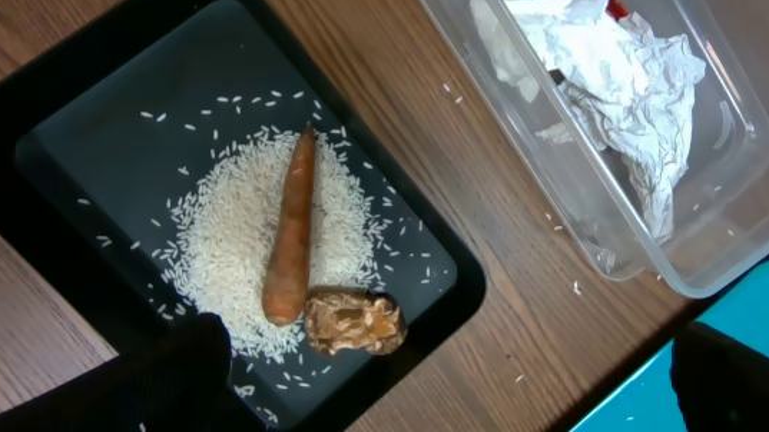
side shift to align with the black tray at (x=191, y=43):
0.167 meters to the left
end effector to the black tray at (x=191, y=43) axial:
0.230 meters
